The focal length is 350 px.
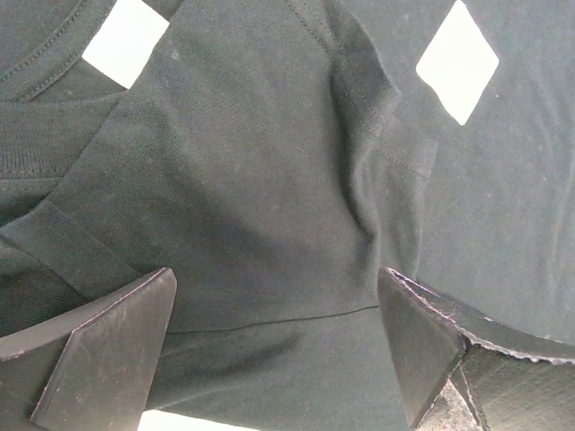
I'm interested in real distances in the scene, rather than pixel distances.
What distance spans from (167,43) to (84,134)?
47 mm

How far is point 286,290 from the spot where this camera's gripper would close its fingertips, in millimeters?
25

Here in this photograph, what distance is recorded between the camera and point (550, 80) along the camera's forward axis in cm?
24.0

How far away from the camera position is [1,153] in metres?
0.119

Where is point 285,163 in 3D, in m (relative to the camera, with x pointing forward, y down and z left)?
(0.163, -0.025, 0.004)

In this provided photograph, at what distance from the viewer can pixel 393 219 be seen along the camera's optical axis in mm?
198

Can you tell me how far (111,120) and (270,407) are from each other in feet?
0.513

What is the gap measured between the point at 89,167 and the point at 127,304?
5.5 cm

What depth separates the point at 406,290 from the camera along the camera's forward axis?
0.114 meters

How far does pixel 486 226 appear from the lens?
237mm

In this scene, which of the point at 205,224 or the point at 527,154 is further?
the point at 527,154

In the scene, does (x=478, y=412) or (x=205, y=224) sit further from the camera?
(x=205, y=224)

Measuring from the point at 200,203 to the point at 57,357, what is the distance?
0.080 metres

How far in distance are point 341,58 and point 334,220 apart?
78 mm

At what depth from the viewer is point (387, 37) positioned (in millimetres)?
179

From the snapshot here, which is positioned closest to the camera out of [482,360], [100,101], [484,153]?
[482,360]

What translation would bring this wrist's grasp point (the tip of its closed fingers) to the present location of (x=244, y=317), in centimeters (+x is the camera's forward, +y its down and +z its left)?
(1.6, 2.2, 1.5)

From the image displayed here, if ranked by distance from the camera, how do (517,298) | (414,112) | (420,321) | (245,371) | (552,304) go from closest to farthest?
(420,321)
(245,371)
(414,112)
(517,298)
(552,304)

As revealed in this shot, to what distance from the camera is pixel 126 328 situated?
0.104 metres

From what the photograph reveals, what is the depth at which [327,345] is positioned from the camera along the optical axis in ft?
0.622

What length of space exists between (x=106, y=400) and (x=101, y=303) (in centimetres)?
2.6

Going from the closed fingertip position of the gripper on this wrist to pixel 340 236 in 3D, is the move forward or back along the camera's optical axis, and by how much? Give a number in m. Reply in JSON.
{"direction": "forward", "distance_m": 0.033}

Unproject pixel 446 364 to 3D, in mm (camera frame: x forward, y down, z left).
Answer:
(84, 35, -37)

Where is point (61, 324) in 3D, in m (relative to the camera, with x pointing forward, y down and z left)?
(0.087, 0.027, 0.059)

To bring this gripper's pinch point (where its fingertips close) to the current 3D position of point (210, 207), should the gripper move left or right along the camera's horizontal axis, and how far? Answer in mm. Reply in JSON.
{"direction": "left", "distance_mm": 26}

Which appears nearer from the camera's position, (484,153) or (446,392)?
(446,392)

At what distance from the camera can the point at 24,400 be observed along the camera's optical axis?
65mm
